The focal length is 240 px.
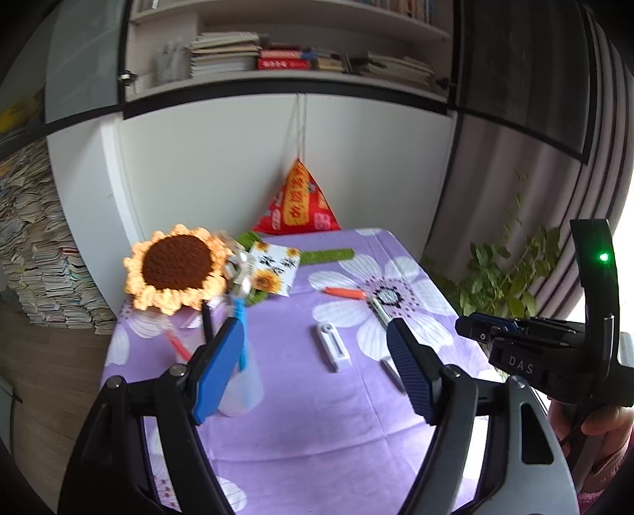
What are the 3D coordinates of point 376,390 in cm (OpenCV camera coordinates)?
(7.3, 16.5, 26.9)

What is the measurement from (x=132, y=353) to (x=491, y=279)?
2.418ft

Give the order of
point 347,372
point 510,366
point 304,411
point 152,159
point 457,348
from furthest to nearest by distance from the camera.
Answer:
1. point 152,159
2. point 457,348
3. point 347,372
4. point 304,411
5. point 510,366

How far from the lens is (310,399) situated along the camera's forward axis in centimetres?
25.6

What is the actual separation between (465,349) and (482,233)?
58.1 cm

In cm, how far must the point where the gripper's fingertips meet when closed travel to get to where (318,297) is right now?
26.6

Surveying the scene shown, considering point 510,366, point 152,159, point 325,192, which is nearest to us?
point 510,366

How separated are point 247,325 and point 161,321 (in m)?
0.148

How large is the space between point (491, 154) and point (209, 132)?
87.1 centimetres

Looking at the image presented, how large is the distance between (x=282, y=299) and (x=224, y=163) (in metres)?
0.423

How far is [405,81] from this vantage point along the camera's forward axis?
0.651 metres

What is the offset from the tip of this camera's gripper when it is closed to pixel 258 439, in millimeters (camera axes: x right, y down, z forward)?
(-66, 165, 79)

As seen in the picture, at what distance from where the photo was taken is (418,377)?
7.5 centimetres

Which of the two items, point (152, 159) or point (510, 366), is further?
point (152, 159)

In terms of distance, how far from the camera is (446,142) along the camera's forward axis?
0.706 meters

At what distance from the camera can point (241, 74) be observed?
0.461 meters

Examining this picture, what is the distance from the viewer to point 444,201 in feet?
2.905

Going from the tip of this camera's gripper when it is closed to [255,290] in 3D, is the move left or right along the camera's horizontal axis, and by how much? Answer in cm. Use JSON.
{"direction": "left", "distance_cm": 9.7}

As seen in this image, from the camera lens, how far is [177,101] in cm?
45.0

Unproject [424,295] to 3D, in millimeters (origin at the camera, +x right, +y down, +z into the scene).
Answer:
(192, 67, 407)

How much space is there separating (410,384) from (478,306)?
61.0cm

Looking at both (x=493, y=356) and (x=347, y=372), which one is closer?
(x=493, y=356)

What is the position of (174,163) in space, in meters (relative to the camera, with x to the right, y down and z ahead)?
(-0.386, -0.256, 0.533)

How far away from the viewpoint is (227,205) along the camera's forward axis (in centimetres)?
65.5

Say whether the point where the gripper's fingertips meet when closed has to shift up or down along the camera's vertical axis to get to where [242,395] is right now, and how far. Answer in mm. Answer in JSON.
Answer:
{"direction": "down", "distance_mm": 102}

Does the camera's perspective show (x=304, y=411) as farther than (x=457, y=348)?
No

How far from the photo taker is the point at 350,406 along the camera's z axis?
25.0 cm
